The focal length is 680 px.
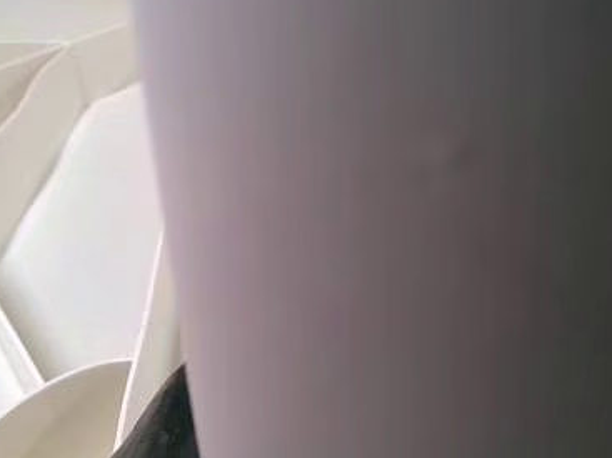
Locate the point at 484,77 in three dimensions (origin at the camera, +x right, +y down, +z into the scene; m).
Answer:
(0.012, -0.010, 0.044)

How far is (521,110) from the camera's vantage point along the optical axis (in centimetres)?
4.5

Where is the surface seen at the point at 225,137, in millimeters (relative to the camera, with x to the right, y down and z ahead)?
(-6, -7, 53)

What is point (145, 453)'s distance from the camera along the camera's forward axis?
6.4cm

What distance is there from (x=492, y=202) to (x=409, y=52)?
12mm

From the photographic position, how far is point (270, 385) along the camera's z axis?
59 millimetres

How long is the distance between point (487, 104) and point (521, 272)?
0.041 feet

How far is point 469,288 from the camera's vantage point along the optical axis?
49 millimetres

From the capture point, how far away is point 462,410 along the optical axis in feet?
0.175

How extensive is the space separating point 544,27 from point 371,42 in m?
0.011

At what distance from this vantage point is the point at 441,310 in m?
0.050

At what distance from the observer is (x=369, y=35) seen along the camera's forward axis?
46 millimetres

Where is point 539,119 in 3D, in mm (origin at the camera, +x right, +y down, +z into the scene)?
(15, -7, 45)

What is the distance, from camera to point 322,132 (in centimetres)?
4.9

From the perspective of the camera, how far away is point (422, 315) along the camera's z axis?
50 millimetres
